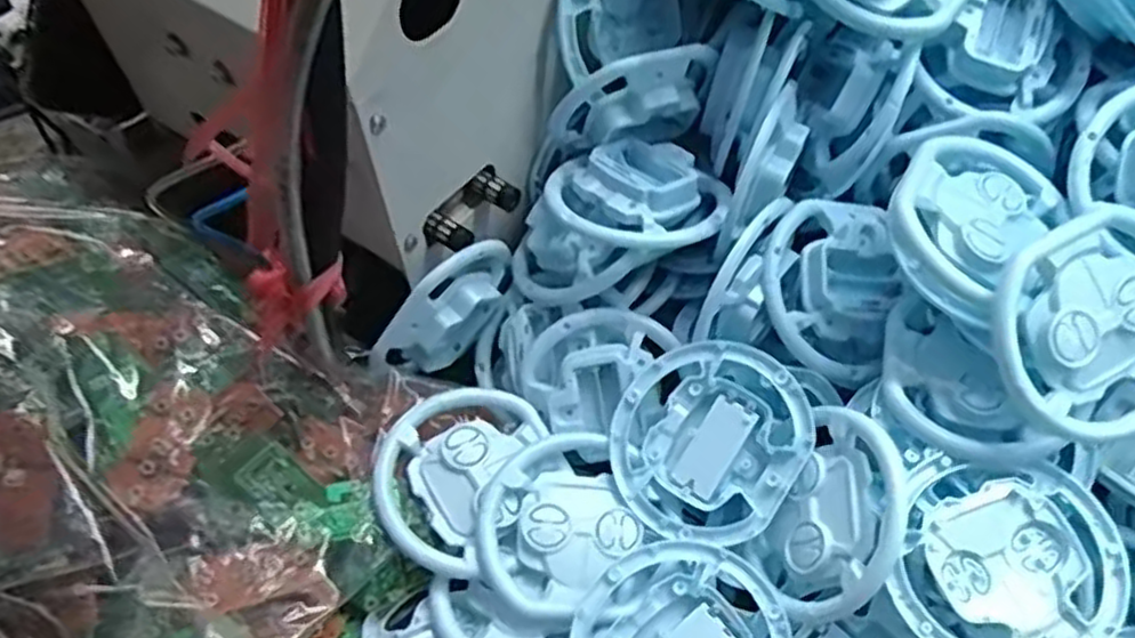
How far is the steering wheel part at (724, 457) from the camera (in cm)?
42.8
